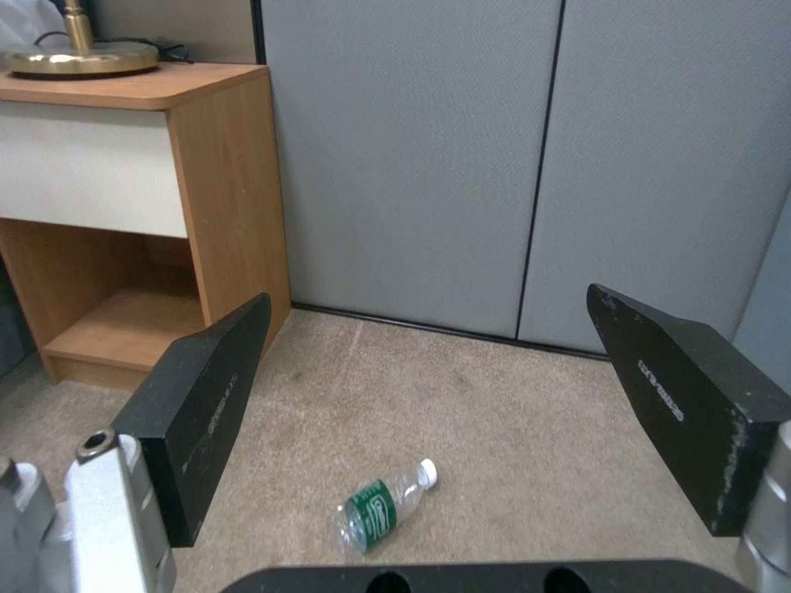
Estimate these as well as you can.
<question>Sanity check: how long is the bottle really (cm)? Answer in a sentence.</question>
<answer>The span of the bottle along its longest direction is 17.5 cm.</answer>
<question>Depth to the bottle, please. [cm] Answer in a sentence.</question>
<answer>In camera coordinates, the bottle has a depth of 56.4 cm.</answer>
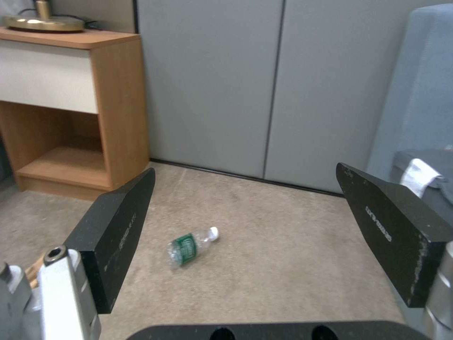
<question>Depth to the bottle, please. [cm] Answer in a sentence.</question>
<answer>In camera coordinates, the bottle has a depth of 67.6 cm.</answer>
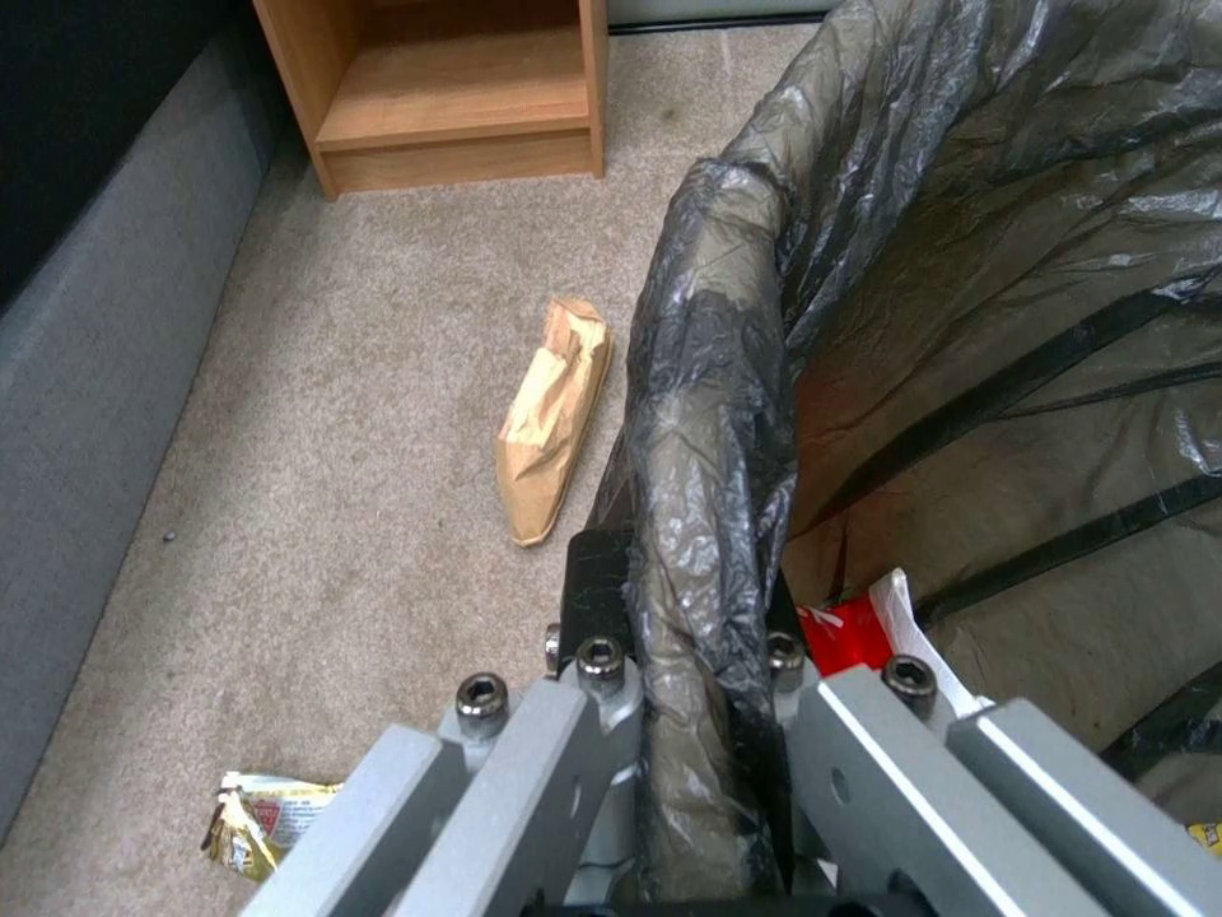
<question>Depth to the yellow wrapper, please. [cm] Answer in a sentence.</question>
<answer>In camera coordinates, the yellow wrapper has a depth of 44.2 cm.</answer>
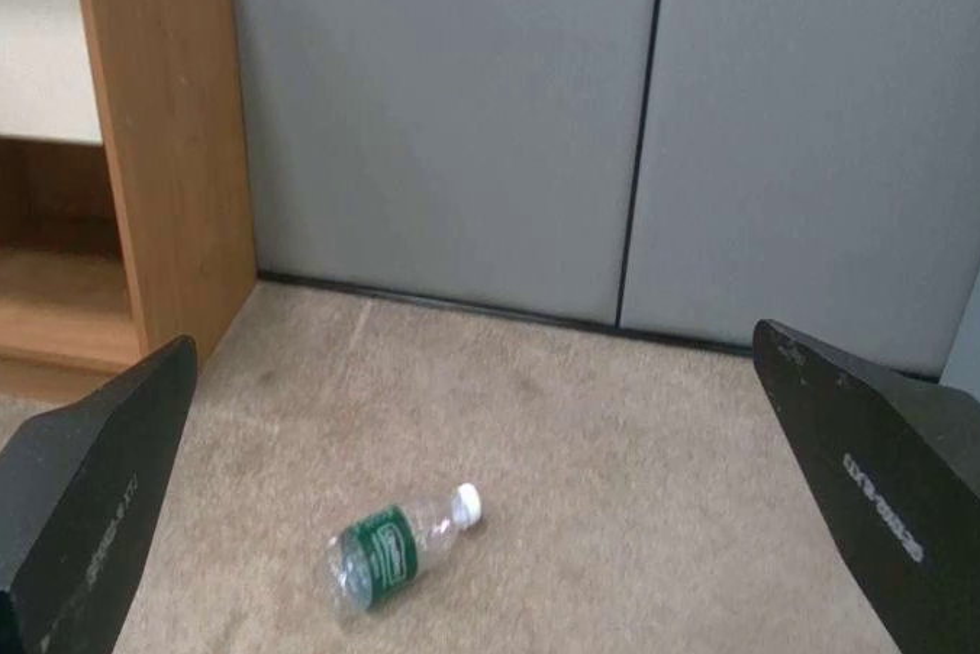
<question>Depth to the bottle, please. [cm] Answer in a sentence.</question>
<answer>In camera coordinates, the bottle has a depth of 66.3 cm.</answer>
